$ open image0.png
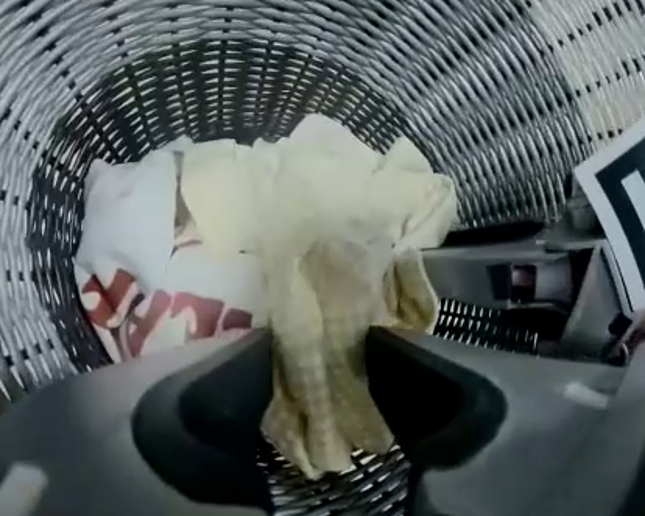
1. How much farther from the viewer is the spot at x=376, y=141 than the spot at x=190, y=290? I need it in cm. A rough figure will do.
about 9 centimetres
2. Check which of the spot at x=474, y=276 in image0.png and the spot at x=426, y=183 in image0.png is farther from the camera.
the spot at x=426, y=183 in image0.png
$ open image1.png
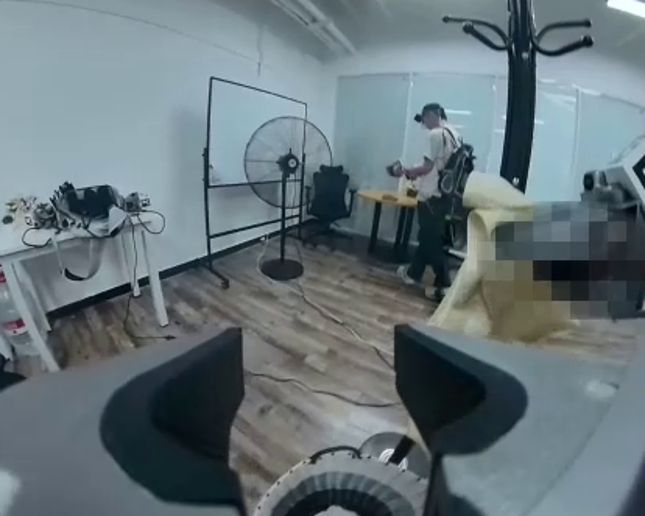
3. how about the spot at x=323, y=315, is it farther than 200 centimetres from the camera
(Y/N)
N
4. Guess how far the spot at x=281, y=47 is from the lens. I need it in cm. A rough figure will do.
about 207 centimetres
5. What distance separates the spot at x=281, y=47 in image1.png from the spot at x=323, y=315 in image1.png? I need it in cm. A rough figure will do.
about 295 centimetres
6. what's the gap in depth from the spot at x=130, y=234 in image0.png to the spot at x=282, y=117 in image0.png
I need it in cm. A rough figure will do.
about 10 centimetres
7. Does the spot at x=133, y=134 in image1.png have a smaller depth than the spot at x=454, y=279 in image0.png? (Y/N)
N
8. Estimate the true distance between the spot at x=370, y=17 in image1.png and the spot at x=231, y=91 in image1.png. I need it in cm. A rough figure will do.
about 256 centimetres
